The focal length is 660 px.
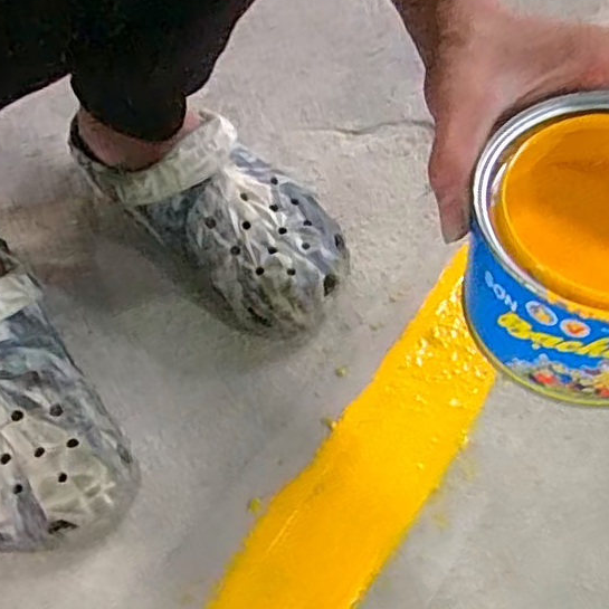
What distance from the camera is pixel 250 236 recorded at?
18.40 inches

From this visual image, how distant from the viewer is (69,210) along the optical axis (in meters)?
0.562

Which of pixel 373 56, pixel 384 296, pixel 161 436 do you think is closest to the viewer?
pixel 161 436

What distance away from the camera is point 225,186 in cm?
47.1

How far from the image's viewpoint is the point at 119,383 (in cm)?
47.7

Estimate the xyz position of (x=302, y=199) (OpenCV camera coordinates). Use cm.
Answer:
(0.0, -7.5, 49.5)

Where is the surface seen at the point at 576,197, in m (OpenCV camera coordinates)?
(0.124, -0.049, 0.296)

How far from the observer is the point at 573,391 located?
0.251m

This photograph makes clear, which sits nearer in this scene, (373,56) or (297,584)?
(297,584)

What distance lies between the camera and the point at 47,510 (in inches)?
14.91

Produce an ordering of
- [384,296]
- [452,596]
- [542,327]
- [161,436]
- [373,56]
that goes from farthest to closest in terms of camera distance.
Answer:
[373,56] > [384,296] > [161,436] > [452,596] > [542,327]

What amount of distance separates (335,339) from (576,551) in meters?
0.217

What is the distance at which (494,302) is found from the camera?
9.73 inches

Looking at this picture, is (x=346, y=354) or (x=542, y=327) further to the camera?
(x=346, y=354)

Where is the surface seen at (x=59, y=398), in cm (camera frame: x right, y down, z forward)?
(-14.4, 5.8, 41.2)

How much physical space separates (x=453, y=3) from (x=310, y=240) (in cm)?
19.9

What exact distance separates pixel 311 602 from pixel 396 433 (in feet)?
0.400

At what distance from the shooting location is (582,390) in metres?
0.249

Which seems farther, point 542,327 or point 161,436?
point 161,436

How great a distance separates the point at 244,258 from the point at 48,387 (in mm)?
145

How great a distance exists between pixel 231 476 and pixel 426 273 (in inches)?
8.20

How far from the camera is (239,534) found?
0.416m

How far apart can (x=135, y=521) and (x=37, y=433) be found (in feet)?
0.265
